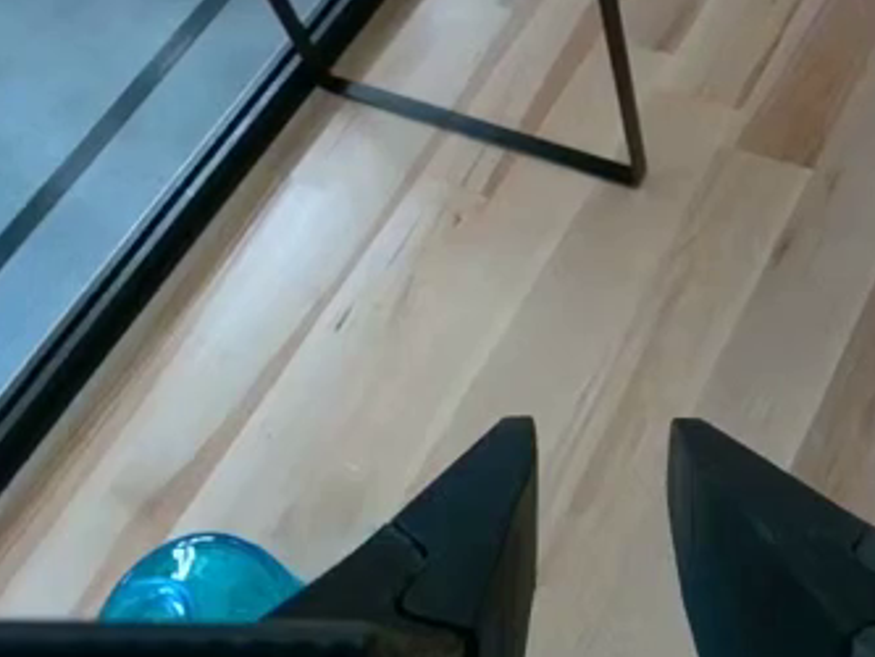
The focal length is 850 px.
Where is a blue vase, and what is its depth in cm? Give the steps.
Position in the image: (206, 579)
Edges: (124, 578), (292, 578)
Size in the image = 292 - 124 = 168 px
Physical size ≈ 5.2 cm
Depth = focal length · physical size / size in the image = 850 · 5.2 / 168 = 26.3 cm
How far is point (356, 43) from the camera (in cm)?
49.5
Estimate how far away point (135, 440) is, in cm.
39.7
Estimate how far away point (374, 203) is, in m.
0.432
